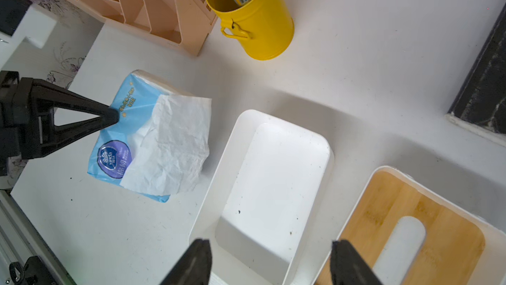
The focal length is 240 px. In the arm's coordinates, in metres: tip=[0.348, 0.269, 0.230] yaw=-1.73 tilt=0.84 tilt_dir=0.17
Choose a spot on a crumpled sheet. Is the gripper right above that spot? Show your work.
Crumpled sheet: pixel (173, 144)
Spot straight below the gripper: (328, 217)
Error right in the picture ≈ -0.159 m
Error up in the picture ≈ 0.076 m
Picture right, in the arm's axes = (cos(yaw), sin(yaw)) = (cos(-1.73), sin(-1.73)) = (-0.159, -0.987)
Picture up, in the arm's axes = (-sin(yaw), cos(yaw)) = (0.987, -0.159)
Move = error right × picture right + error up × picture up = -0.159 × (-0.159, -0.987) + 0.076 × (0.987, -0.159) = (0.100, 0.145) m
Target = tip + move = (0.348, 0.269) + (0.100, 0.145) = (0.448, 0.414) m
Length of the move = √(0.100² + 0.145²) = 0.176 m
Lined up (within 0.02 m)? 0.176 ≥ 0.02, so no
